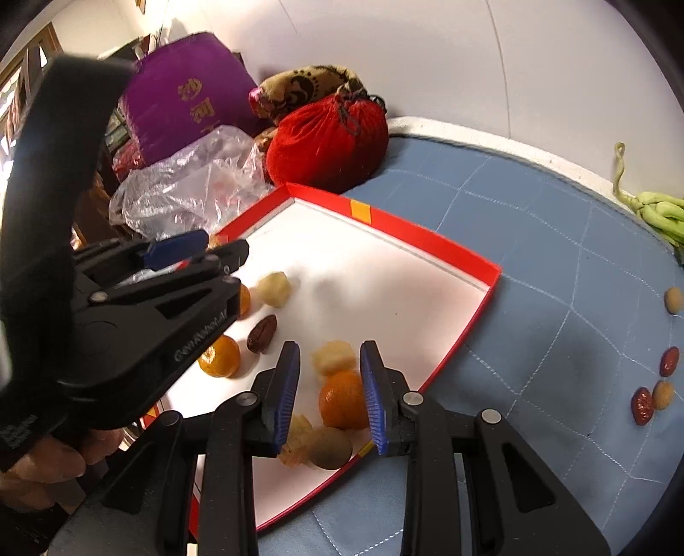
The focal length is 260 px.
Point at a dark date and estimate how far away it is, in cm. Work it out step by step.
Position in the image: (263, 334)
Edge pixels: (253, 352), (271, 314)
Span in pixels = √((271 − 253)² + (352 − 314)²) = 42 px
Physical span ≈ 3.2 cm
Distance = focal length × physical span / span in pixels = 260 × 3.2 / 42 = 19.8 cm
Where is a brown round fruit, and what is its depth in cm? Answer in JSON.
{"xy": [331, 447], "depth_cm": 11.3}
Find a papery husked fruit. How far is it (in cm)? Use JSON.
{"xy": [295, 441], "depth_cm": 12.0}
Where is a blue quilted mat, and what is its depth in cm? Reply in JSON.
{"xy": [535, 240], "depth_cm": 17.2}
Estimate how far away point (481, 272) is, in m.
0.164
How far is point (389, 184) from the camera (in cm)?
28.4
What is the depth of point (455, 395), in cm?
13.7
